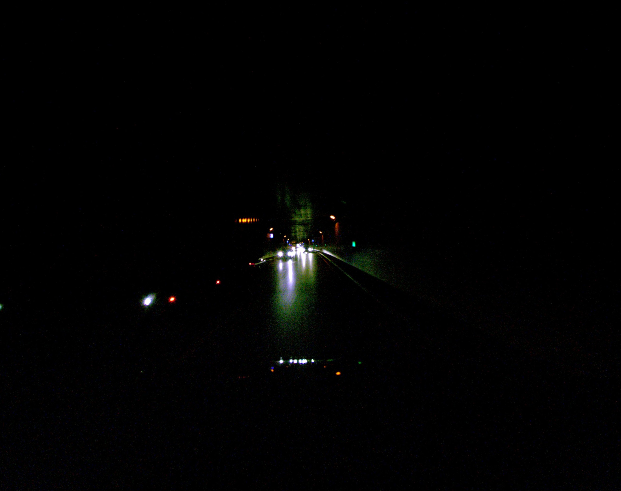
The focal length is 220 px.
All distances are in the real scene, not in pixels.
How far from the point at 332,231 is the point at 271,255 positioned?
439 inches

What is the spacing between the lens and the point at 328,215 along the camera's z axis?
22.1m

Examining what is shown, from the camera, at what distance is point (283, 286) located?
363 inches

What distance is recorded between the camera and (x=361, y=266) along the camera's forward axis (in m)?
11.5

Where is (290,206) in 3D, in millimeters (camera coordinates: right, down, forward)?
(-1584, -3056, 16243)

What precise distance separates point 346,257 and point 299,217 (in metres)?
8.09

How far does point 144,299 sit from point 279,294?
4.45m

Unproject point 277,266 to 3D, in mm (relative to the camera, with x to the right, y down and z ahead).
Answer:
(-2983, 1604, 19035)

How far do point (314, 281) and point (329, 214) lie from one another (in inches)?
473

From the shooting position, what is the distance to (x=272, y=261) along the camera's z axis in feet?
84.8

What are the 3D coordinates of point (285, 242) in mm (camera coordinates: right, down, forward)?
(-6874, -1447, 56425)

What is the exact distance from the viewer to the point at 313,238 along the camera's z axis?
77.3m

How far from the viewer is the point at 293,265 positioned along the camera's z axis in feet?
63.9

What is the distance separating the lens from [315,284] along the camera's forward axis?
940 cm

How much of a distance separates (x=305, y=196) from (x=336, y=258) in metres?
11.7

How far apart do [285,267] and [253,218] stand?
9207 mm

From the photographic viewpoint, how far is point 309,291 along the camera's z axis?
7.99m

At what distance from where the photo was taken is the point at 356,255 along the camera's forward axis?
507 inches

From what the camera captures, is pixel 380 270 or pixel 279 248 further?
pixel 279 248
